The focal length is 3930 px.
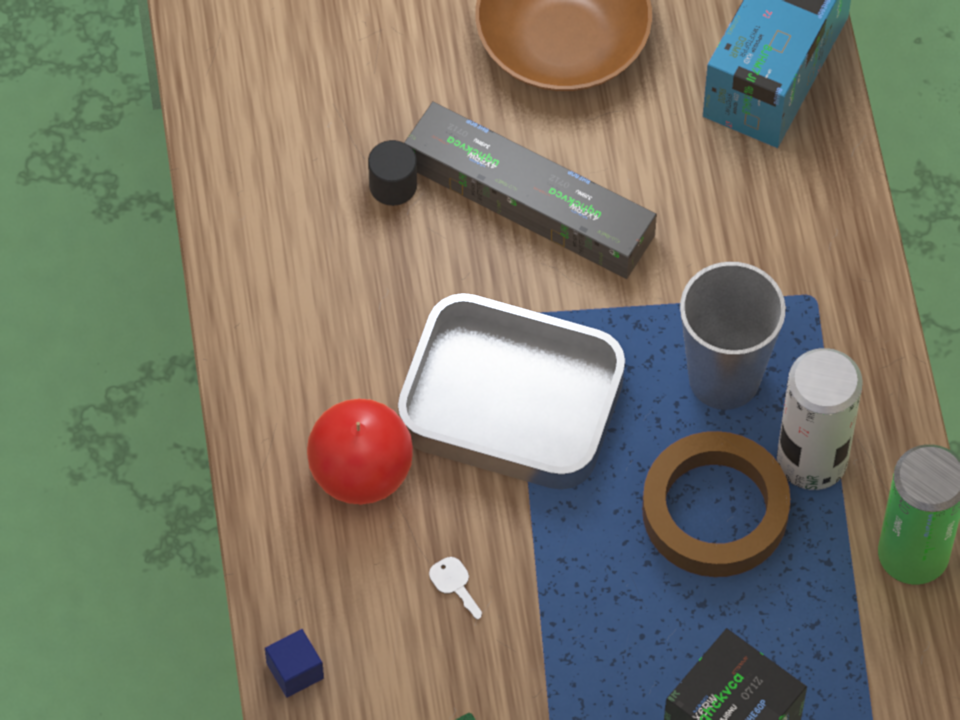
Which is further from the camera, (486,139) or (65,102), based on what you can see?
(65,102)

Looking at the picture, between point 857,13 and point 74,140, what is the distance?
772mm

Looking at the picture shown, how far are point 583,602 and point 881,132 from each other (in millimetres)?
1027

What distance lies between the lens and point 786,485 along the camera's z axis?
9.520 ft

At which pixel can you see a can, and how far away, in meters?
(819, 418), 2.818 meters

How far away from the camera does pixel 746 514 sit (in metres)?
2.917

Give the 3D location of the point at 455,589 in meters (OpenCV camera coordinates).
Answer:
(-0.018, 0.169, 2.888)

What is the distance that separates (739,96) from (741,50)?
0.036 meters

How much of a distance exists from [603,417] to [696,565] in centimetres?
13.4

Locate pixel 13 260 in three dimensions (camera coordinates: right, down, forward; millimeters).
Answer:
(-441, -94, 3714)

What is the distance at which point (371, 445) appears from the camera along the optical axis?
2.868 meters

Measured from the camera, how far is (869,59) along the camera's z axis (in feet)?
12.524

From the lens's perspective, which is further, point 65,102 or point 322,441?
point 65,102

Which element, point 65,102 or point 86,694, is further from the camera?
point 65,102

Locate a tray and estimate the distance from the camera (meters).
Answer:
(512, 391), 2.962 meters

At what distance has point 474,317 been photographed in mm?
2991

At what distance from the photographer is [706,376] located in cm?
290.8

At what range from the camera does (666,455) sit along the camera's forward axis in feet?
9.558

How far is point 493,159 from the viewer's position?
3020 millimetres
